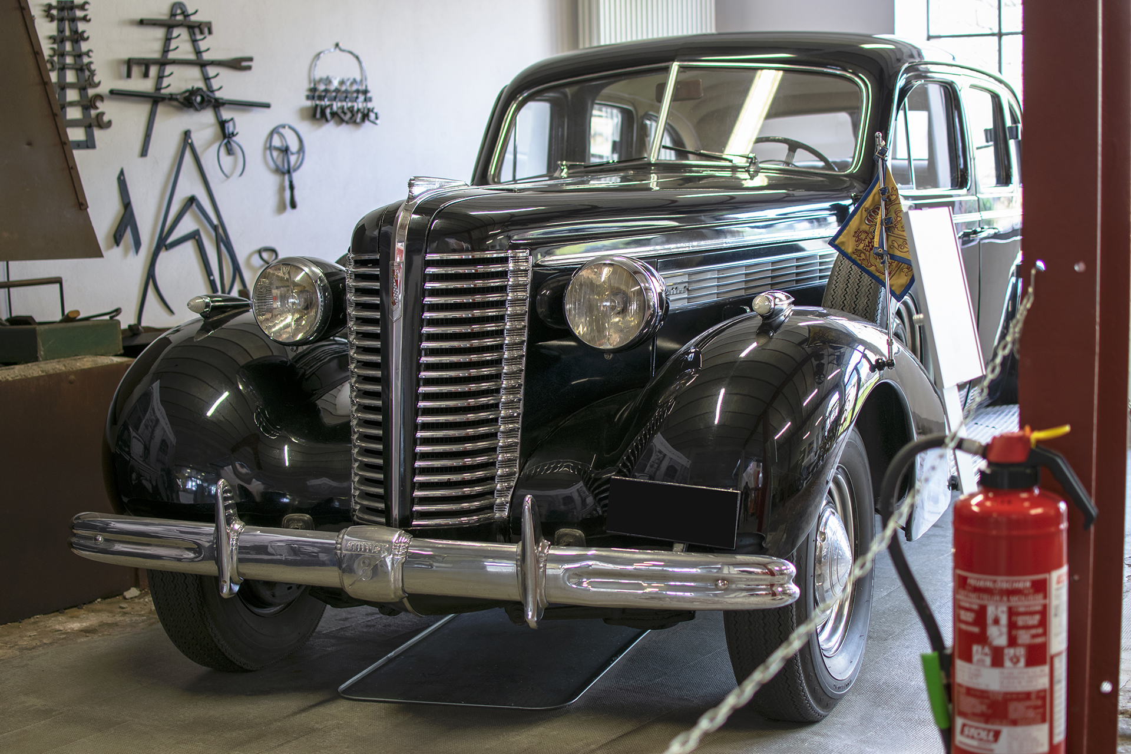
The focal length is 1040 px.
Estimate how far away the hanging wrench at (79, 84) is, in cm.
512.9
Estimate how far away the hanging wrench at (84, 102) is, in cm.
518.4
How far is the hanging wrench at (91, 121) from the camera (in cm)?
518.8
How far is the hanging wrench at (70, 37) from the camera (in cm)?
502.7
